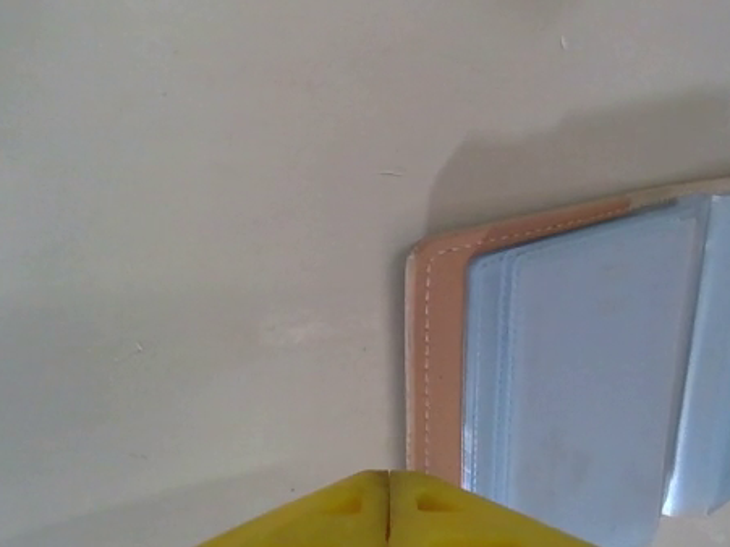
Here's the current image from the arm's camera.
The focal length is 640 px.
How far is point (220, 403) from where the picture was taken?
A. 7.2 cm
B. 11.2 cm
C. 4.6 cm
B

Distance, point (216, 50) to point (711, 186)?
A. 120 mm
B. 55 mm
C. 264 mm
A

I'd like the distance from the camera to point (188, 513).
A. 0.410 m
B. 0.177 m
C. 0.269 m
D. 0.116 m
D

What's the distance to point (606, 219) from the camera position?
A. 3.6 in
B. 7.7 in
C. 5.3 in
C

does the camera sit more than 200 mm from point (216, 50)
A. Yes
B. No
B

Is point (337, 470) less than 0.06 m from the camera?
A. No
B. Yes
A

